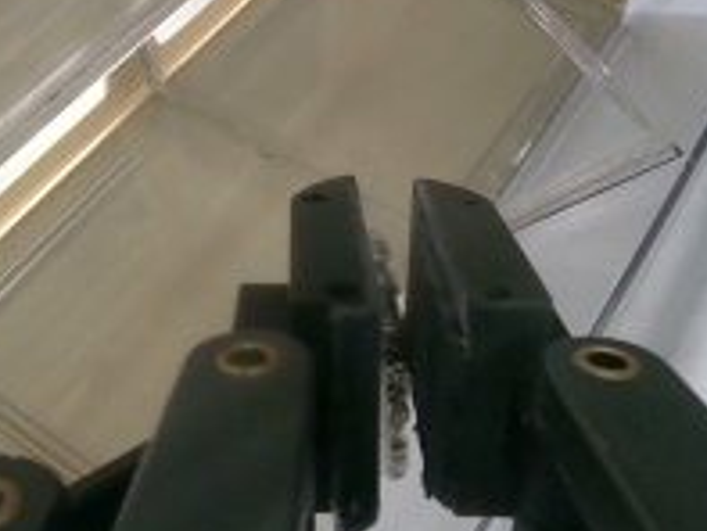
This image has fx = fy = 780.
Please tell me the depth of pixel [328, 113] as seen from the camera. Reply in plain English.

Pixel [328, 113] appears at a camera distance of 10.5 inches.

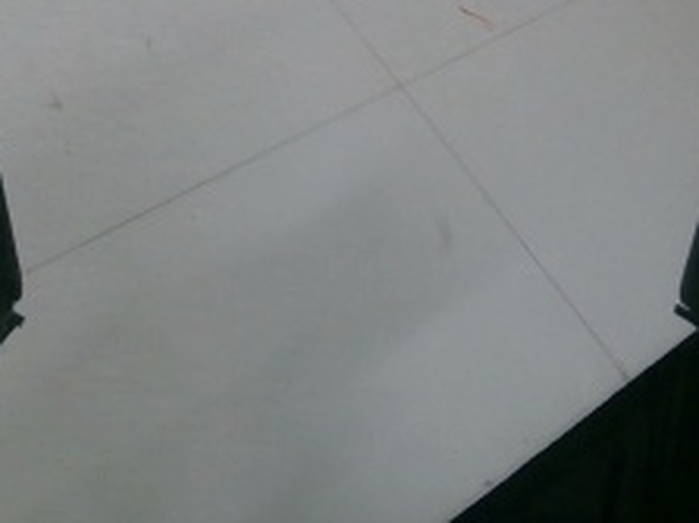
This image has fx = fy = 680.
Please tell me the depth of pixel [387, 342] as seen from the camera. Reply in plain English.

Pixel [387, 342] appears at a camera distance of 7.1 inches.

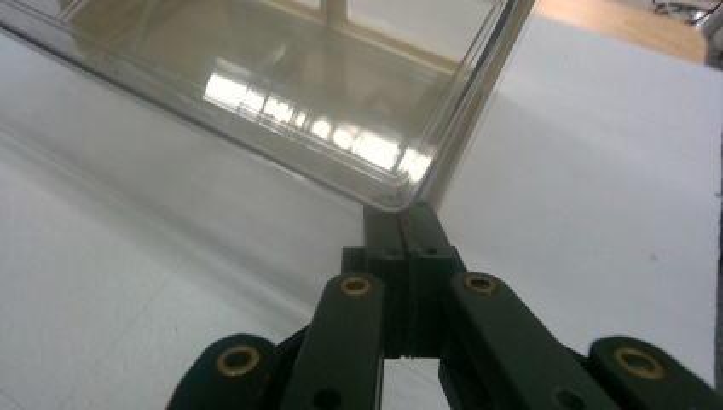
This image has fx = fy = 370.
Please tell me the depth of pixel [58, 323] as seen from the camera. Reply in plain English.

Pixel [58, 323] appears at a camera distance of 6.7 inches.

